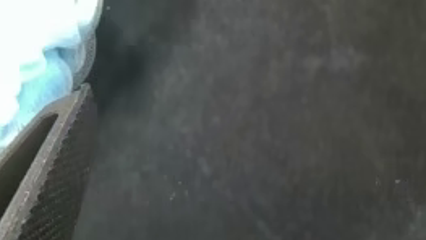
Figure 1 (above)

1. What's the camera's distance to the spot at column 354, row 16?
Around 250 millimetres.
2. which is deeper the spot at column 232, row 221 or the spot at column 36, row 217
The spot at column 232, row 221.
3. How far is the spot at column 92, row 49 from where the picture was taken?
Around 288 millimetres.
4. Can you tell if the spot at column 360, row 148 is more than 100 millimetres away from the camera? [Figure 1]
Yes.
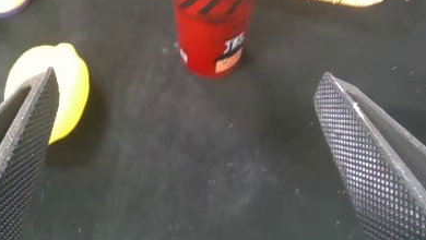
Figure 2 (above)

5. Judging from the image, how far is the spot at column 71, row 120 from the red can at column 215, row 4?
Around 147 millimetres.
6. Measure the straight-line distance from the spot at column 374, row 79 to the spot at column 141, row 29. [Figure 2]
Around 214 millimetres.
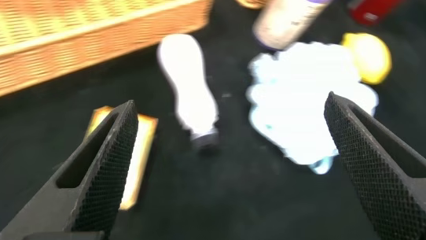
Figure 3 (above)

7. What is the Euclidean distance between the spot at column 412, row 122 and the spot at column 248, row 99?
Around 299 millimetres.
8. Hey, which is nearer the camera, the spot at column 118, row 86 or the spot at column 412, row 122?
The spot at column 118, row 86.
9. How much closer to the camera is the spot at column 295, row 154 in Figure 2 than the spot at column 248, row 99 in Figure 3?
51 millimetres.
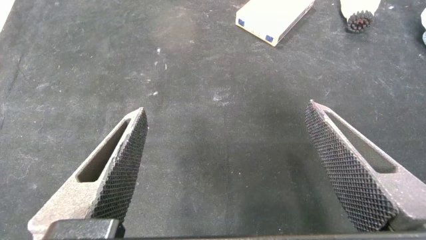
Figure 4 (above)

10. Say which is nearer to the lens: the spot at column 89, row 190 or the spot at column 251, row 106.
The spot at column 89, row 190.
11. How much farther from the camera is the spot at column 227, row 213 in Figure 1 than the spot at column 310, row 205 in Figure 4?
54 millimetres.
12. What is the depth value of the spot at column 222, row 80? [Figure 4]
Around 243 millimetres.
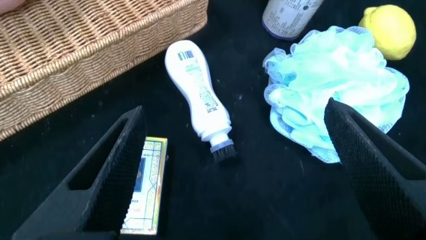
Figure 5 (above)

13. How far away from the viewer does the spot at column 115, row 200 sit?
Around 83 millimetres.
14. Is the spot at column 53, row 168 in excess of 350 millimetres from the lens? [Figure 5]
No.
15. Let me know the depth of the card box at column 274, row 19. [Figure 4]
Around 260 millimetres.
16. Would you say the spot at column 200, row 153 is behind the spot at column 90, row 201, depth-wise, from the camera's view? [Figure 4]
Yes.
